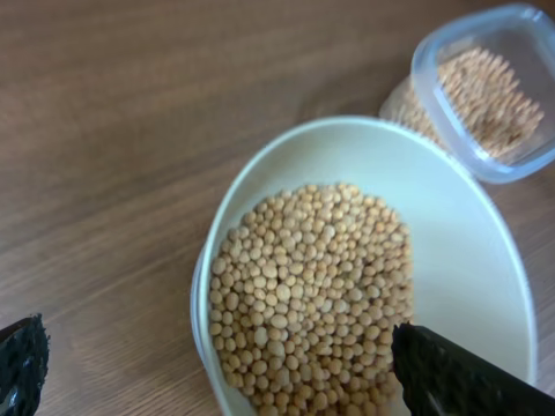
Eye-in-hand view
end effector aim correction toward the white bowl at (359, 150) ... 2.7 inches right / 0.5 inches up
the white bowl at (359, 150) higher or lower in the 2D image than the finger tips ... higher
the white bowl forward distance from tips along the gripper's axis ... 4.7 inches
